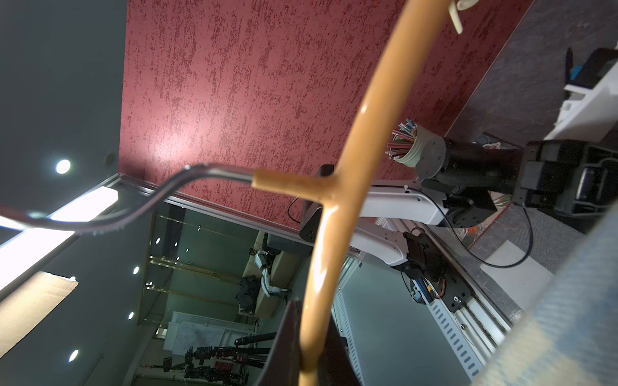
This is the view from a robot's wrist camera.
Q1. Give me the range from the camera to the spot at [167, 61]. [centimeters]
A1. approx. 59.5 cm

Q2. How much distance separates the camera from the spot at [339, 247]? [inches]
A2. approx. 2.5 in

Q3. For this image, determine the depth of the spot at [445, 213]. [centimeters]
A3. approx. 34.6 cm

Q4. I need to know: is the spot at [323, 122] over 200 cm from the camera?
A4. no

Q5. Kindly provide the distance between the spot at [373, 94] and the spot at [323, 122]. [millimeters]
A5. approx. 669 mm

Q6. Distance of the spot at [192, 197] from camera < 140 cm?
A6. yes

